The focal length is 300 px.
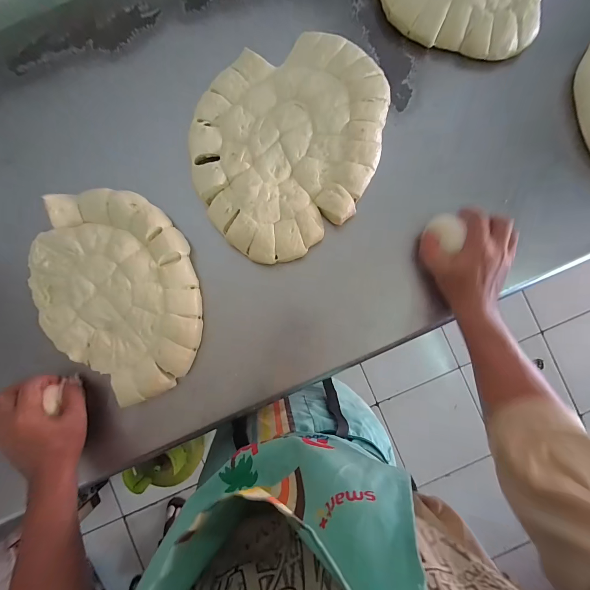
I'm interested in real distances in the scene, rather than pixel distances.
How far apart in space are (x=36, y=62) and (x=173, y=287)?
1.378 ft

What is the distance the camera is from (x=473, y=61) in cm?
47.5

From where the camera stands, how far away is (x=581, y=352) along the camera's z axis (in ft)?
4.85

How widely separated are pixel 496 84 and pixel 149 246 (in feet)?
1.94

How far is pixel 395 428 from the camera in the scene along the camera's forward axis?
52.08 inches

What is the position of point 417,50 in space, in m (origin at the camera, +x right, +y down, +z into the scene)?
(0.190, -0.381, 0.476)

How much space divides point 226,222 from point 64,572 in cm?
44.9

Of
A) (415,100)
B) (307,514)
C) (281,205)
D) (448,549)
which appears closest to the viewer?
(448,549)

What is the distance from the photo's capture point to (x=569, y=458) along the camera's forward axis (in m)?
0.27

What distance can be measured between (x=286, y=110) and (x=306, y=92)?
0.121ft

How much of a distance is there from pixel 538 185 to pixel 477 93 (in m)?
0.17

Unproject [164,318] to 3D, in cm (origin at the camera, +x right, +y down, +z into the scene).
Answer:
(-18.2, 3.3, 41.2)

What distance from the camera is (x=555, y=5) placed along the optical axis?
21.24 inches

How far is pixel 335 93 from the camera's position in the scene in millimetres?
427

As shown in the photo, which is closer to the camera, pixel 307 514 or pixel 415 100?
pixel 307 514

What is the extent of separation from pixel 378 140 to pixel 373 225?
0.12m

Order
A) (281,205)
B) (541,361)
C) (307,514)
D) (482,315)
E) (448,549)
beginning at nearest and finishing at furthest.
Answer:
(448,549) → (307,514) → (482,315) → (281,205) → (541,361)

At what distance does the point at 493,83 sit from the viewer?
1.583ft

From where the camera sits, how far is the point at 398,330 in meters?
0.45

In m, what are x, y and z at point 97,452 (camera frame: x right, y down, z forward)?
(-0.301, 0.240, 0.446)

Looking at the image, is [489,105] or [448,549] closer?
[448,549]

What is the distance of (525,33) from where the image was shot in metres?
0.45

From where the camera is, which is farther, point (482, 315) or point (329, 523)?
point (482, 315)
